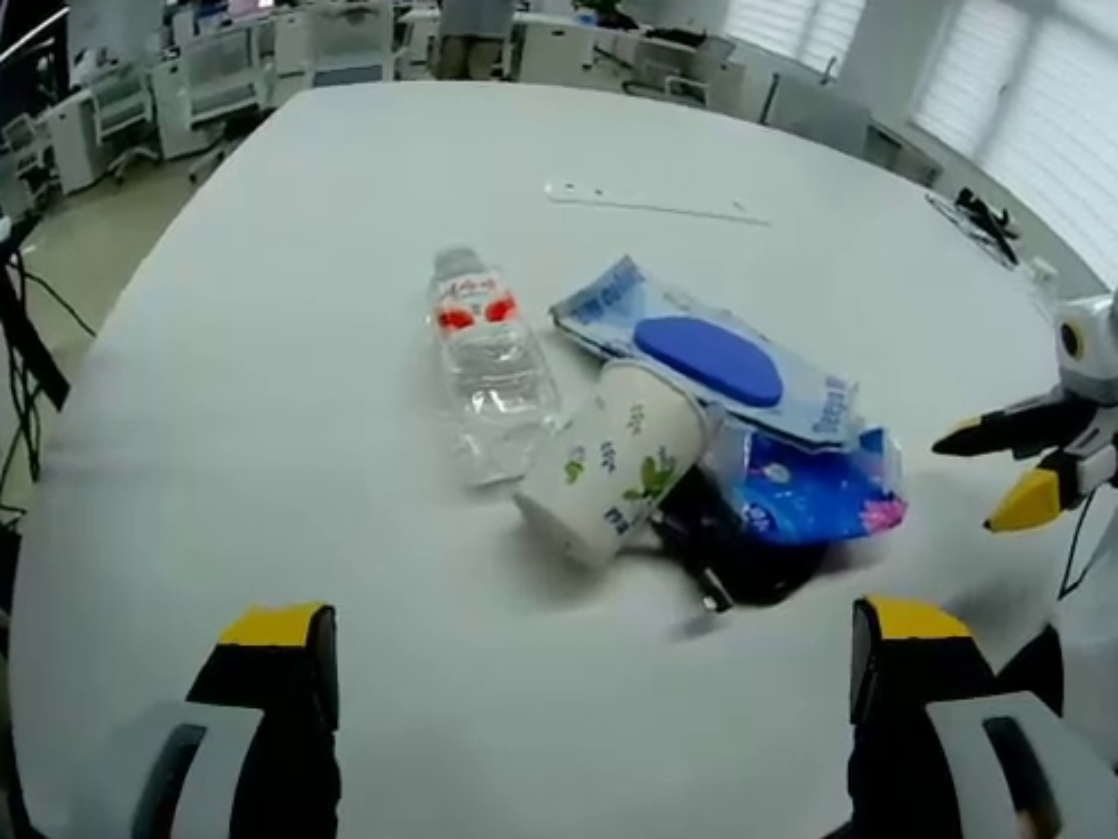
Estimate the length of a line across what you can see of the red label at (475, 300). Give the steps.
Real size ≈ 4.2 cm
Edges: (437, 308), (508, 294)
Apparent size = √((508 - 437)² + (308 - 294)²) = 72 px
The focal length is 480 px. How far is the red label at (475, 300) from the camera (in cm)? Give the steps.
Distance = focal length × real size / apparent size = 480 × 4.2 / 72 = 28.0 cm
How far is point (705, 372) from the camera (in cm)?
30.2
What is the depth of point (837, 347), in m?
0.411
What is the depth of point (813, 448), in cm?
26.1
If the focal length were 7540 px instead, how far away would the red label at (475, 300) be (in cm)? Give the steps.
Distance = focal length × real size / apparent size = 7540 × 4.2 / 72 = 439.8 cm
